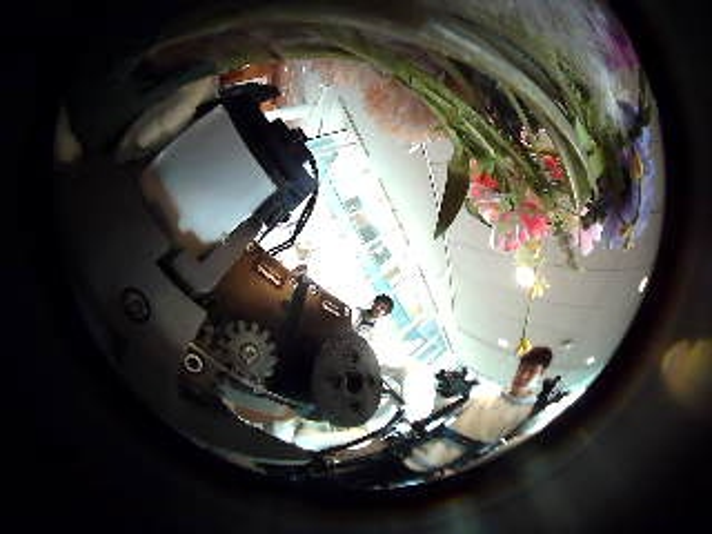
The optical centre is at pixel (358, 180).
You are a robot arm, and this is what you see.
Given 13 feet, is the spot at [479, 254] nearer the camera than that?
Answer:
yes
